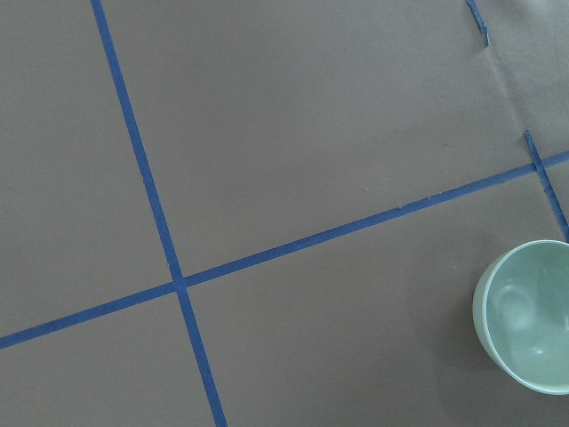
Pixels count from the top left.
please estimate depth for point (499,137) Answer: 45.2 centimeters
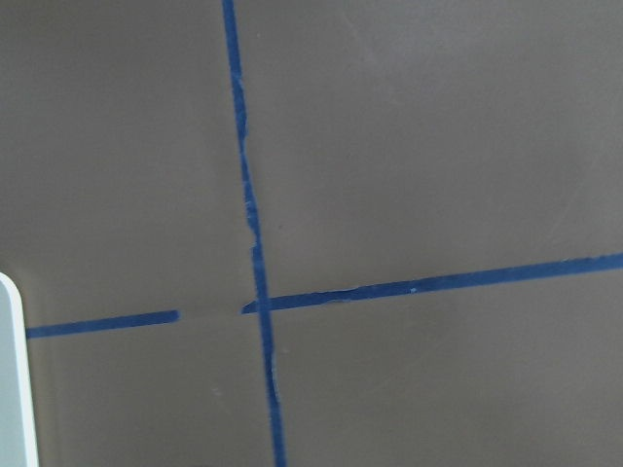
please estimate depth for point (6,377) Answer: 40.0 centimeters
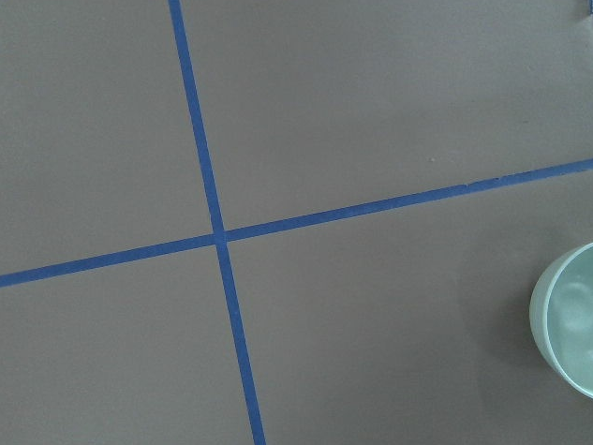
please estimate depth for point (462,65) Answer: 41.6 centimeters
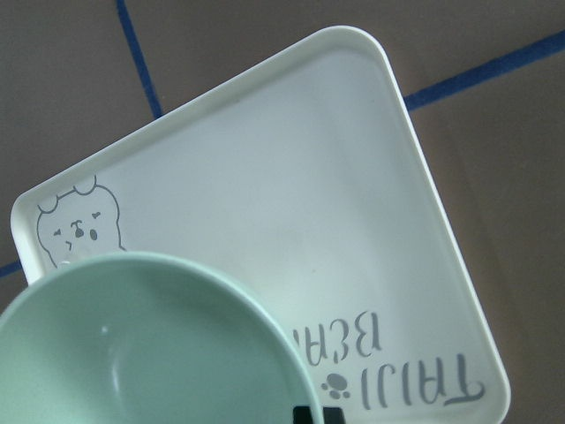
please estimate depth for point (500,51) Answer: 22.9 centimeters
